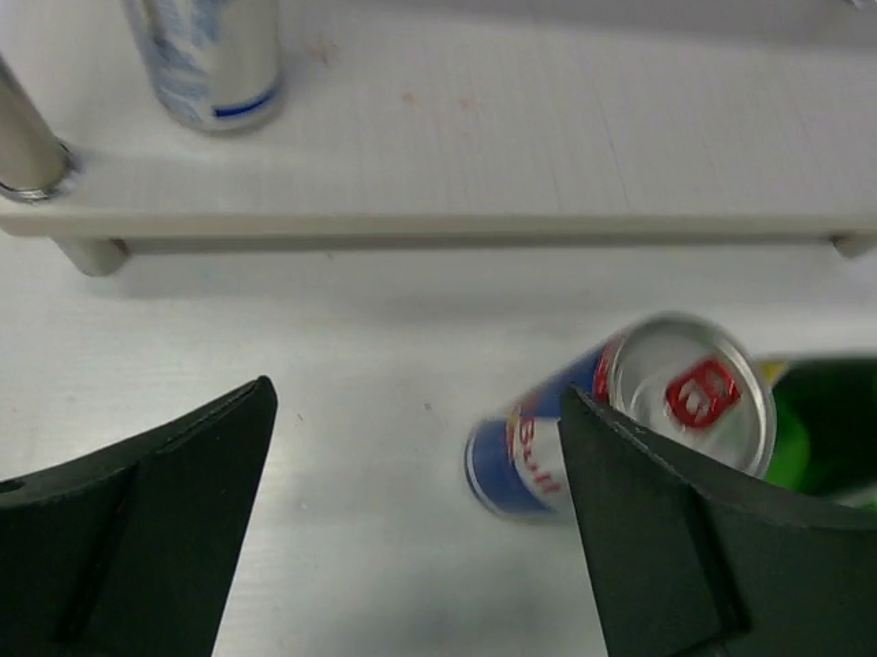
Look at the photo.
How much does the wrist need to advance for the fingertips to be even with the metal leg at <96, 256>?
98 mm
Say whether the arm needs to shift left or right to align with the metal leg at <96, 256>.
left
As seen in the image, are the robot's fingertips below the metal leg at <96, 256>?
yes
